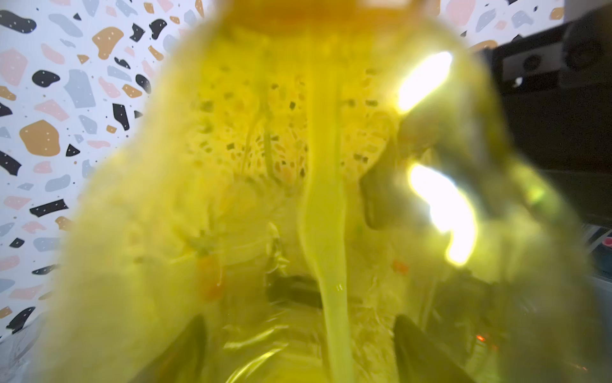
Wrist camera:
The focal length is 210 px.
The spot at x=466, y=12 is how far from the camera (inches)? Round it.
approx. 19 inches
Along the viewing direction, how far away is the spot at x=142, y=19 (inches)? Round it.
approx. 19 inches
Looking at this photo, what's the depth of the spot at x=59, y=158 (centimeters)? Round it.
approx. 45 centimeters
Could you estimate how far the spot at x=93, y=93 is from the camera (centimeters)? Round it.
approx. 46 centimeters
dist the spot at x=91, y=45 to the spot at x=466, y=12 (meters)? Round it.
approx. 0.81 meters
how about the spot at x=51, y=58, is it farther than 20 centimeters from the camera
yes
